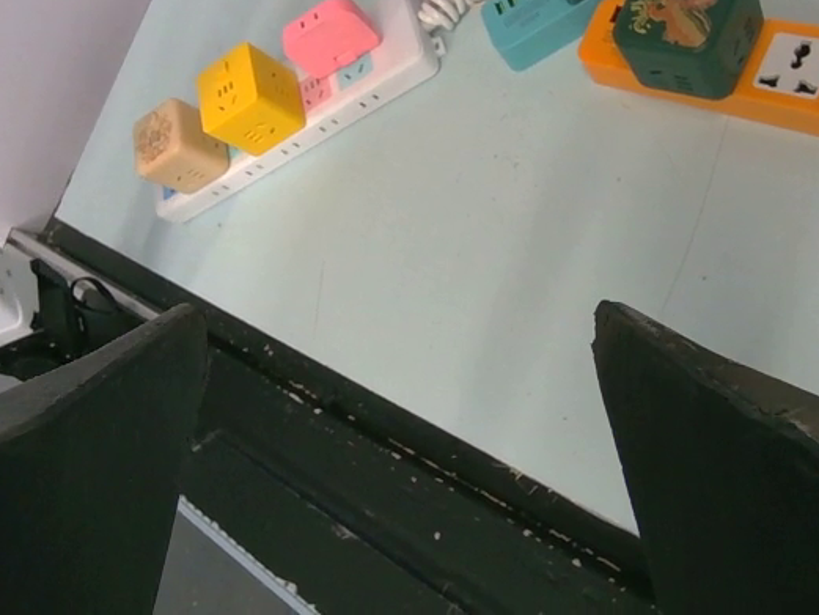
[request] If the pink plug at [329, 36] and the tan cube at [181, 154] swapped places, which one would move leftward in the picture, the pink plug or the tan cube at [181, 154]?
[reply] the pink plug
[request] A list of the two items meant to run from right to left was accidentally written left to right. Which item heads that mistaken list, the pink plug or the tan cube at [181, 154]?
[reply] the tan cube
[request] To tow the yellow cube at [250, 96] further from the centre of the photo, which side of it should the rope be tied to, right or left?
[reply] left
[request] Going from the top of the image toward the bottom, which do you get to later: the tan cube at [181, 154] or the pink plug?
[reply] the tan cube
